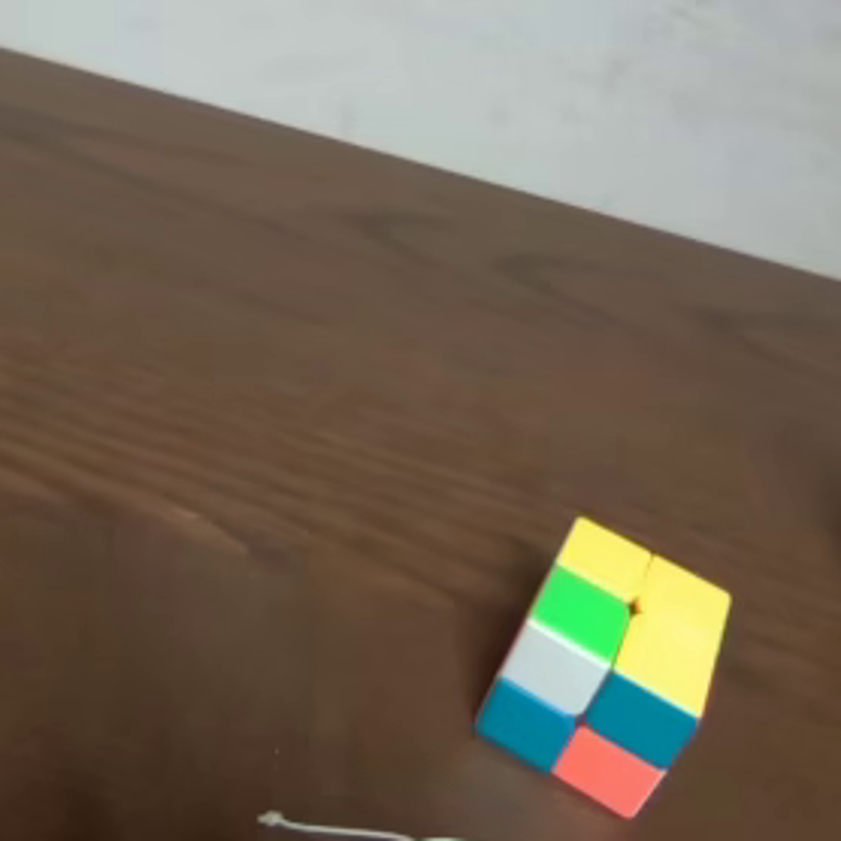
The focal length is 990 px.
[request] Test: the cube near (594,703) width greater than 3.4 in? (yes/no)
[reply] no
